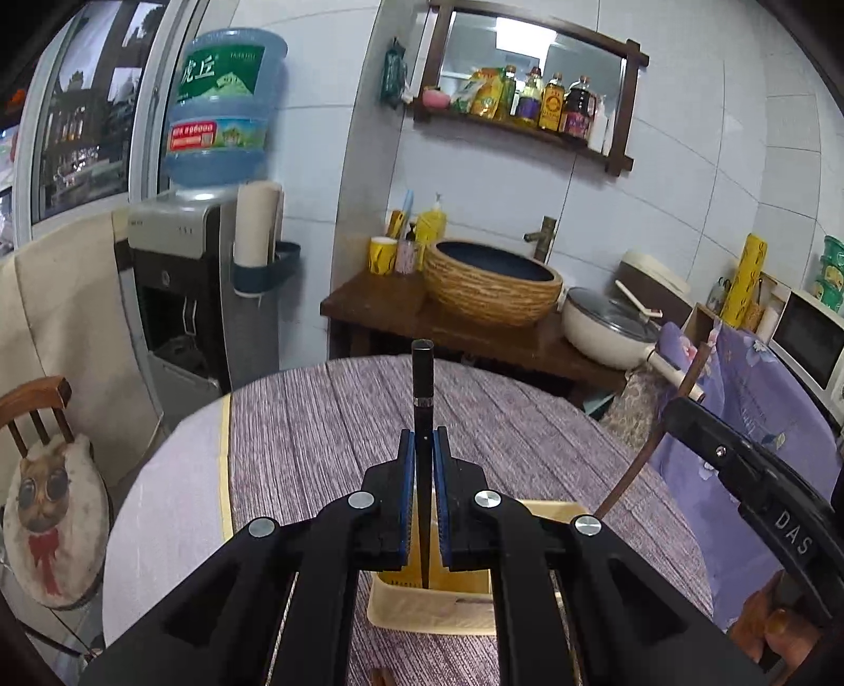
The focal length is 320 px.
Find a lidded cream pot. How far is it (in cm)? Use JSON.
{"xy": [607, 327], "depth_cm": 65.7}
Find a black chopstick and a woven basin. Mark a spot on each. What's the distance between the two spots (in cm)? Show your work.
Black chopstick: at (423, 391), depth: about 11.0 cm
Woven basin: at (491, 280), depth: about 68.7 cm
Offset across the image: about 23.0 cm
Depth offset = 68.7 - 11.0 = 57.7 cm
Total distance = sqrt(offset across the image^2 + depth offset^2) = sqrt(23.0^2 + 57.7^2) = 62.1 cm
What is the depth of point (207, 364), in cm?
67.2
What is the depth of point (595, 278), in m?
1.03
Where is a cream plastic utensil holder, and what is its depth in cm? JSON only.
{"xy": [449, 607], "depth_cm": 15.2}
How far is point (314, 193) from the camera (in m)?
0.69
